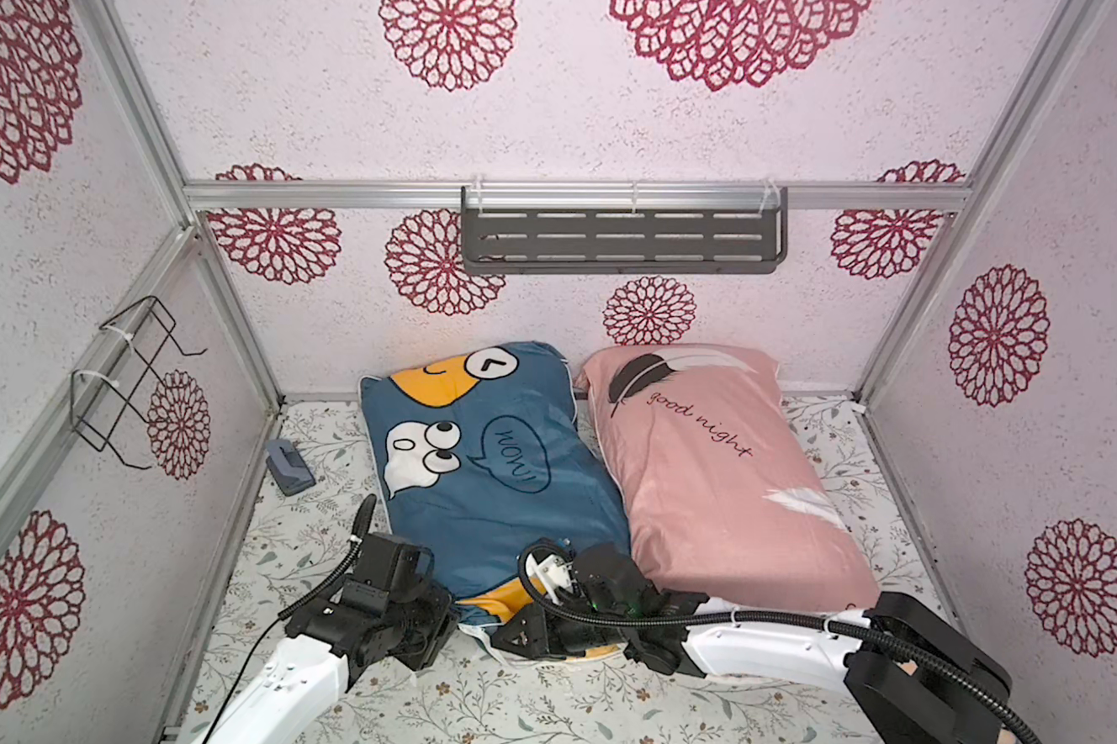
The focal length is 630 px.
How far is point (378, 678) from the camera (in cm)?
88.6
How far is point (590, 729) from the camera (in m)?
0.843
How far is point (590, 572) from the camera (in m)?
0.676
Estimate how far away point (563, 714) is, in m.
0.854
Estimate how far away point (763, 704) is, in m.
0.862
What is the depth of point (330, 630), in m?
0.578
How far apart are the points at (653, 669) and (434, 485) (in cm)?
48.7
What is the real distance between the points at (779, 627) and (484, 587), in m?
0.427
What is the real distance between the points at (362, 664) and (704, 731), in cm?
49.4
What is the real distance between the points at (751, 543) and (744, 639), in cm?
30.5
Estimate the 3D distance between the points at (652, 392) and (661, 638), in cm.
51.0
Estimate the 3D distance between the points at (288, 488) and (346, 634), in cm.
58.3
